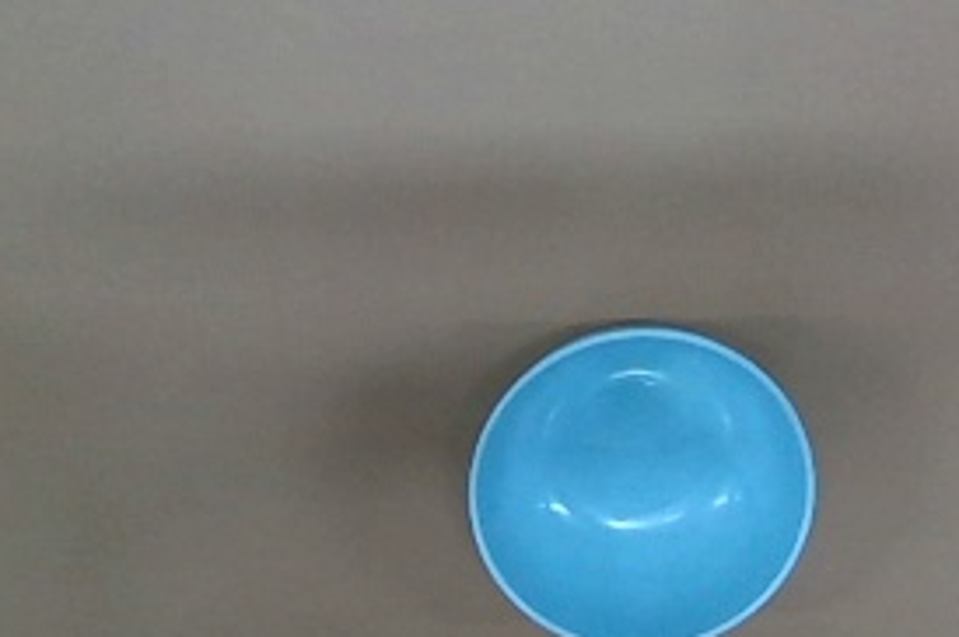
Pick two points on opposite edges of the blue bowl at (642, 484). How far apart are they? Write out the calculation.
Actual span ≈ 13.6 cm
Opposite edges: (470, 490), (817, 490)
Span in pixels = 817 − 470 = 347 px
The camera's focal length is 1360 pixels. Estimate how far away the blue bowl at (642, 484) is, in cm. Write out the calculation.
Depth = focal length × actual span / span in pixels = 1360 × 13.6 / 347 = 53.3 cm
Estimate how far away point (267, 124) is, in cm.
54.7
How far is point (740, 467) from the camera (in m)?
0.568
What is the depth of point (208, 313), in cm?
56.1
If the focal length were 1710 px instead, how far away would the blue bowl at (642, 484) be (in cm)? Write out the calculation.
Depth = focal length × actual span / span in pixels = 1710 × 13.6 / 347 = 67.0 cm
